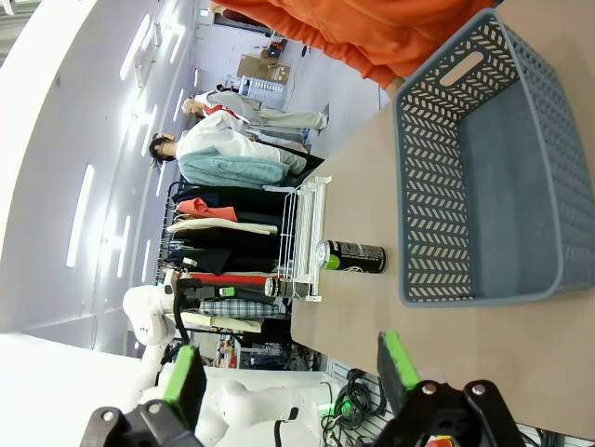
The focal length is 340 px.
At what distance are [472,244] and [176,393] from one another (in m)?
0.498

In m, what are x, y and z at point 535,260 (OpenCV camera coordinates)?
(0.322, 0.035, 0.369)

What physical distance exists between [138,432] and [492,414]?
104 mm

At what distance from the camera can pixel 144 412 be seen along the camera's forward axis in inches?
3.41

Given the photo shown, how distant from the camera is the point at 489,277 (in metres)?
0.449

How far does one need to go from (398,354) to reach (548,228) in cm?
36.9

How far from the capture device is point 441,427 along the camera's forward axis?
88 mm

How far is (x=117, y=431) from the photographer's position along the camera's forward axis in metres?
0.081

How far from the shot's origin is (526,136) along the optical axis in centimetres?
38.7

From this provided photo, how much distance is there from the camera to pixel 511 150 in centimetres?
41.9

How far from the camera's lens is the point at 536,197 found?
0.369m

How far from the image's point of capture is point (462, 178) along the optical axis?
0.503 meters

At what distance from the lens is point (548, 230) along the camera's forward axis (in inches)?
13.46

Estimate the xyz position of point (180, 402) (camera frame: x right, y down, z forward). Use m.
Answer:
(-0.038, 0.058, 0.102)

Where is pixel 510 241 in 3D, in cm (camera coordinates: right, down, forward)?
(30.7, 1.1, 41.0)
